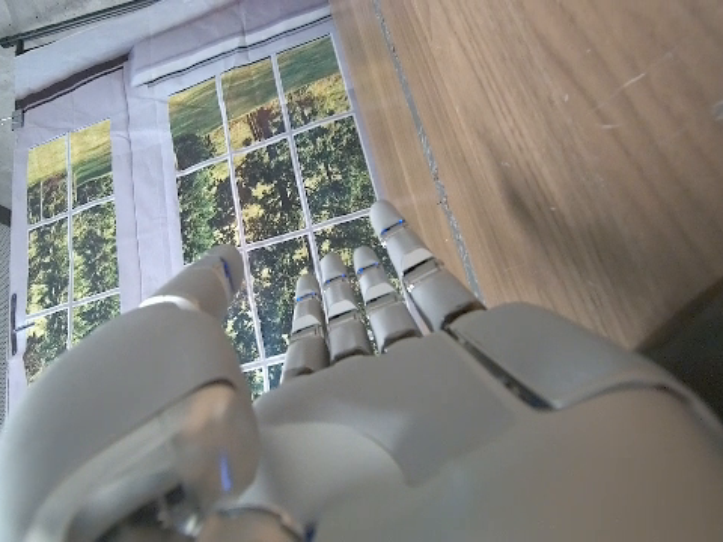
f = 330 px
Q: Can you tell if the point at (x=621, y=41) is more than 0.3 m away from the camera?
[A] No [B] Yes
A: [A] No
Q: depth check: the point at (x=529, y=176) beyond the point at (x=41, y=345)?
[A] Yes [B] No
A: [B] No
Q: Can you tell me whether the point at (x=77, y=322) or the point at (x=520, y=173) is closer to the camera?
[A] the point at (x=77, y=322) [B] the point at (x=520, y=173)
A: [B] the point at (x=520, y=173)
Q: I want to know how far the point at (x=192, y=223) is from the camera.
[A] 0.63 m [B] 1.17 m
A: [A] 0.63 m
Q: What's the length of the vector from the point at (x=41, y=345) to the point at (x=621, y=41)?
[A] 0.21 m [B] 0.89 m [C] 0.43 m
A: [B] 0.89 m
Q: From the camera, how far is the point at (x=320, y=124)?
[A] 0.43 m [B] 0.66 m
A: [B] 0.66 m
